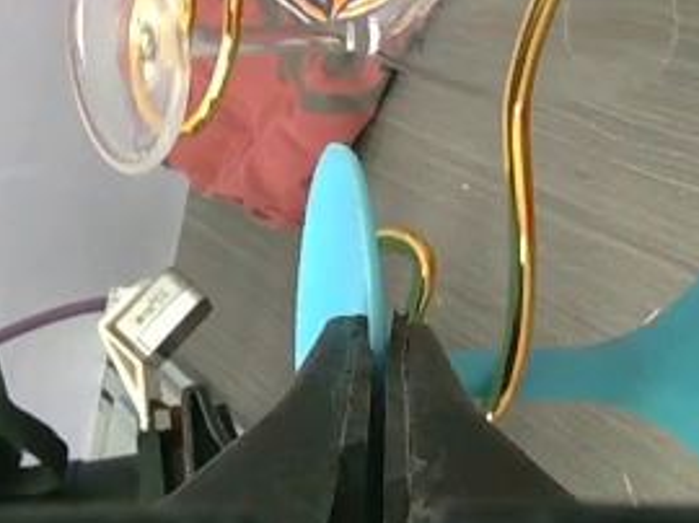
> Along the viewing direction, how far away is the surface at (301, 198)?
60.5 cm
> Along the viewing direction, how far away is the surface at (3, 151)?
73.5 cm
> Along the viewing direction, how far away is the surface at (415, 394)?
10.9 cm
